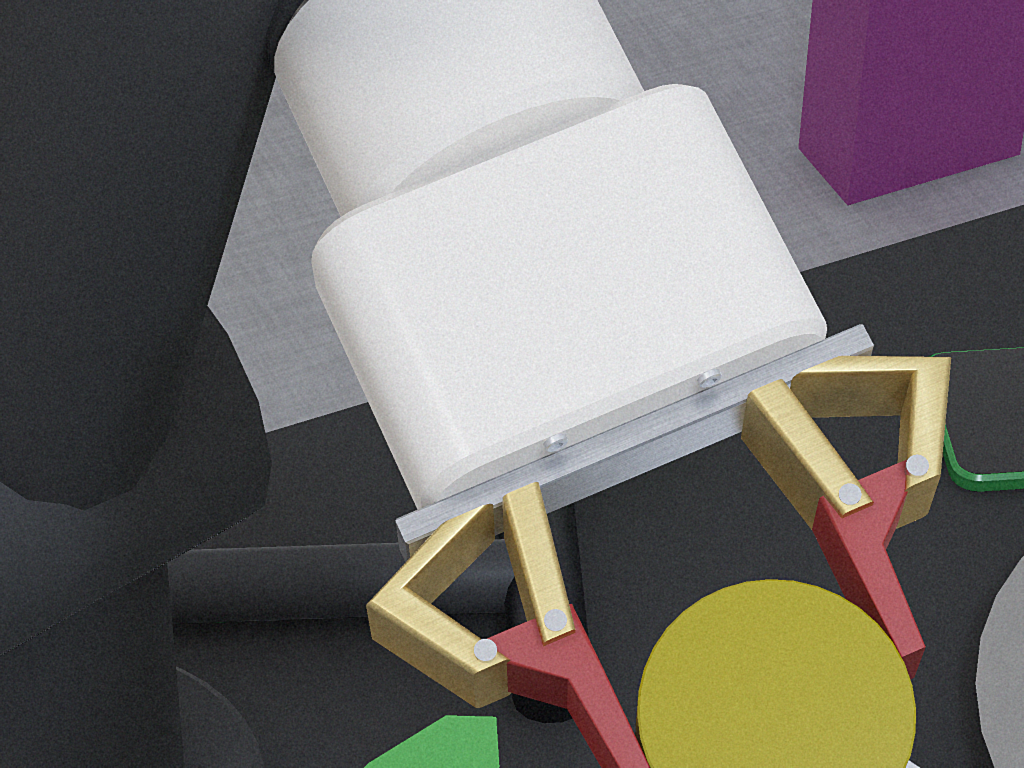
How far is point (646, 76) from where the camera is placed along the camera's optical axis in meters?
2.479

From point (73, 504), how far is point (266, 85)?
0.553 ft

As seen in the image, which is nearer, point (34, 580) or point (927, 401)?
point (927, 401)

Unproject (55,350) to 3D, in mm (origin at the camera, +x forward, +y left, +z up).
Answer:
(757, 110, 8)

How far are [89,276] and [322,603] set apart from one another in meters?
0.332

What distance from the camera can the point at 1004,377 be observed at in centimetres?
114.4

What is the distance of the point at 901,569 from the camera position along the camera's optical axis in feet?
3.549

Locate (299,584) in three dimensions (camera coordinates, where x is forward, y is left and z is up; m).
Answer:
(1.042, 0.071, -0.067)

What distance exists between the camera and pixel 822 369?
0.635m

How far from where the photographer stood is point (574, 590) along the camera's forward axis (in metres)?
1.041

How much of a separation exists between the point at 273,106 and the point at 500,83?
5.984 ft

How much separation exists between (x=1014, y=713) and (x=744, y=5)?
1.598 m

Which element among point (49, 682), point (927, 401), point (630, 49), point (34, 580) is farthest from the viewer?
point (630, 49)

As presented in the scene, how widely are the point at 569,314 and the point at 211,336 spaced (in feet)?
0.774

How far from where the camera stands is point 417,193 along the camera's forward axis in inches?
25.28

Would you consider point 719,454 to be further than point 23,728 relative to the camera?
Yes

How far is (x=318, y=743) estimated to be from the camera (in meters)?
1.019

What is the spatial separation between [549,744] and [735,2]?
5.260 feet

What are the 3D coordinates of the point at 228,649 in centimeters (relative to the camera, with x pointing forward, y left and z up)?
(104.9, 9.5, -8.9)

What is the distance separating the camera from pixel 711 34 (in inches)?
99.31

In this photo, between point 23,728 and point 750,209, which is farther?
point 23,728

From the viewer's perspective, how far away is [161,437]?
83.0cm

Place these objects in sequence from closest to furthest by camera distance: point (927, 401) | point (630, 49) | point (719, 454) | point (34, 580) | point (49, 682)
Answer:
point (927, 401) < point (34, 580) < point (49, 682) < point (719, 454) < point (630, 49)
